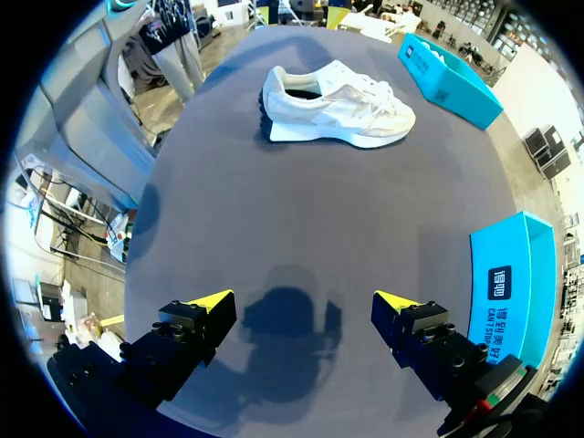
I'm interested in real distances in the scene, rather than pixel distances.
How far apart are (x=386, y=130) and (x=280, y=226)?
0.234 meters

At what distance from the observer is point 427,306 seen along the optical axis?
0.228 ft

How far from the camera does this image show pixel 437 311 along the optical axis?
0.205 ft

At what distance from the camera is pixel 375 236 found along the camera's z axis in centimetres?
26.7

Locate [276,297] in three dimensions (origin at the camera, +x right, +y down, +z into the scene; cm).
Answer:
(-3.6, 9.6, 23.6)

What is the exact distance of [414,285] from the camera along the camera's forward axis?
0.249 metres

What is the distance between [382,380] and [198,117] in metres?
0.602

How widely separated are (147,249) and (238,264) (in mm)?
174

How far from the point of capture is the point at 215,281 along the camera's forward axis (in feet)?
0.776

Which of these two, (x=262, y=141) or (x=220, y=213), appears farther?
(x=262, y=141)

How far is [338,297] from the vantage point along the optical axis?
0.240m

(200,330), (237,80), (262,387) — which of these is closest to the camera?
(200,330)

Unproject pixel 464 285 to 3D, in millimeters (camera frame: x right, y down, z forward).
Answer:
(296, 112, 249)

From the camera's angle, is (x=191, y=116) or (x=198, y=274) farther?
(x=191, y=116)

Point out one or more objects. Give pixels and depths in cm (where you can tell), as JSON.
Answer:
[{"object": "shoebox", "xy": [511, 283]}, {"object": "sneaker", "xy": [333, 102], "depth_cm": 22.5}]

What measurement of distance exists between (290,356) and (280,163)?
0.938ft

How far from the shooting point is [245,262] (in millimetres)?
247

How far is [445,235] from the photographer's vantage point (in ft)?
0.900
